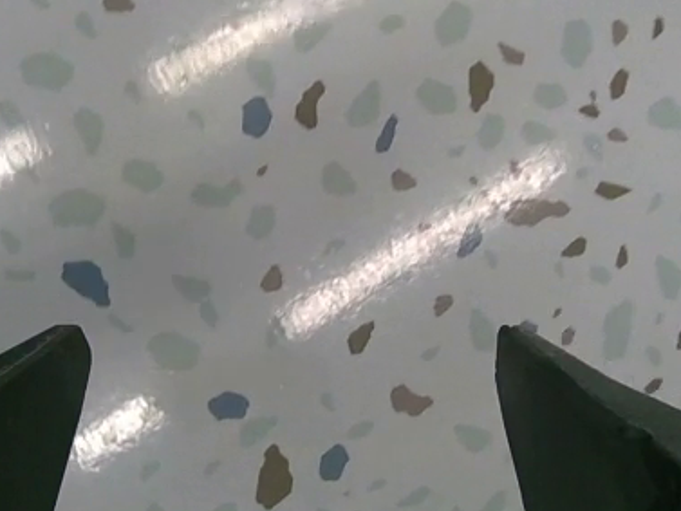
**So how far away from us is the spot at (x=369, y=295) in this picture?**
Roughly 29.2 cm.

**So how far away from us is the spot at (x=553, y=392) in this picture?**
Roughly 11.4 cm.

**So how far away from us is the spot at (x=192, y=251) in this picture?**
Roughly 27.0 cm.

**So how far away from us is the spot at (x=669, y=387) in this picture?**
Roughly 33.8 cm.

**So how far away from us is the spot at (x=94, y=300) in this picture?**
Roughly 26.3 cm.

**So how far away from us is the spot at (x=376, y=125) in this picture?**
Roughly 28.4 cm.

